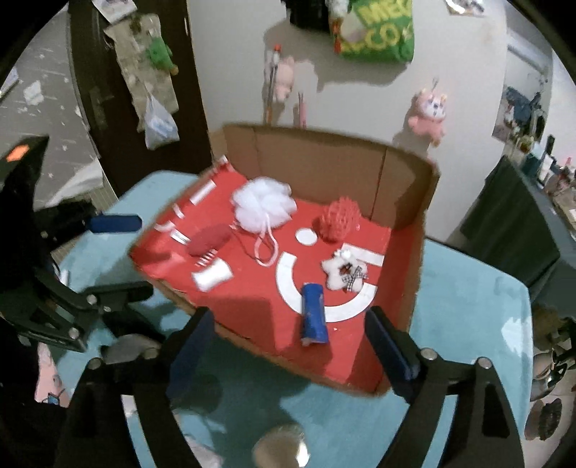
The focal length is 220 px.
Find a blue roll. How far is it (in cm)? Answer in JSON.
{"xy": [315, 332], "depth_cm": 22.3}
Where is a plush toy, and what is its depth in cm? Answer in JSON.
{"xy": [427, 122], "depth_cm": 68.1}
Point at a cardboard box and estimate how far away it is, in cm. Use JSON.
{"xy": [391, 182], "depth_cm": 27.9}
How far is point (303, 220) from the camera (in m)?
0.357
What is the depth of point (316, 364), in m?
0.213
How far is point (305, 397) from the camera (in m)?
0.195
